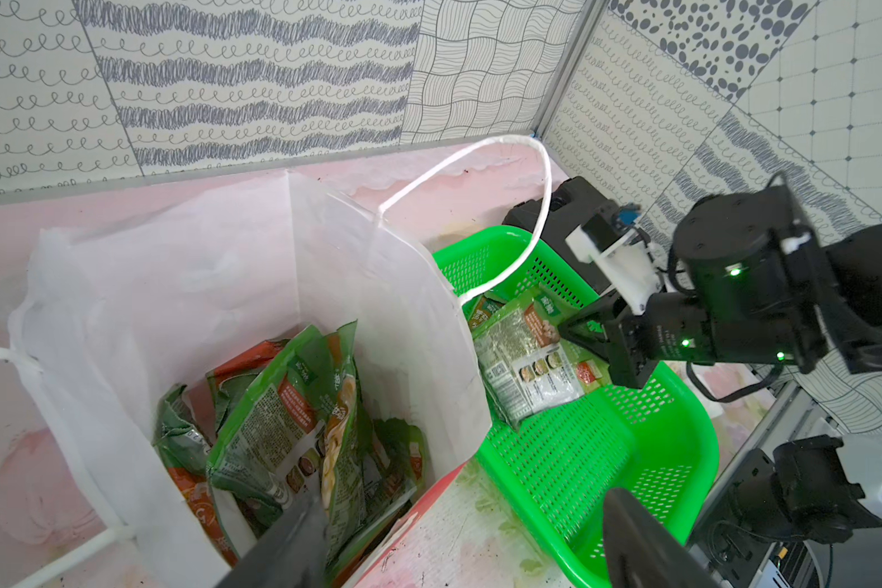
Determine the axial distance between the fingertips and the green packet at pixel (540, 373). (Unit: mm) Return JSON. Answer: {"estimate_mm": 289}
